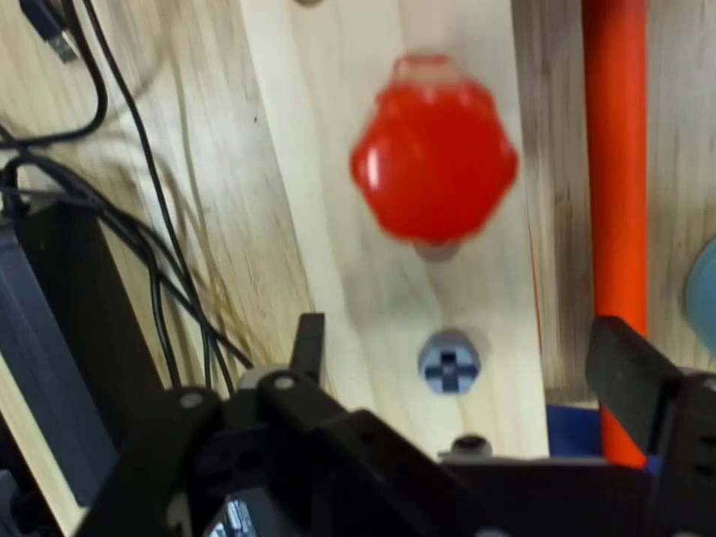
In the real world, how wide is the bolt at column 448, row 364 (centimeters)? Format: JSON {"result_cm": 1.9}
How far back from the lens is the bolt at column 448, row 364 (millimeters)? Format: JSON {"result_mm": 172}
